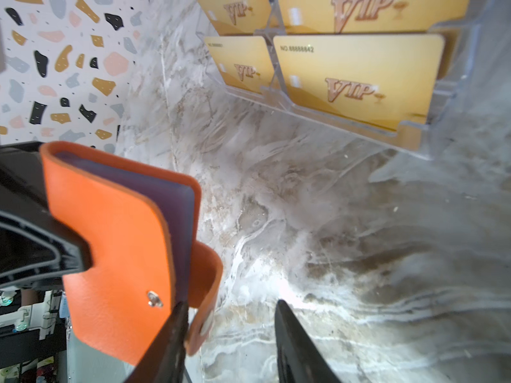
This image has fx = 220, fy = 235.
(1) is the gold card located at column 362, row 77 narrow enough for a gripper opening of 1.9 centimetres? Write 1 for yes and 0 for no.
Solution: 0
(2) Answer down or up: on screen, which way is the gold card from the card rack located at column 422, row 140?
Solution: Up.
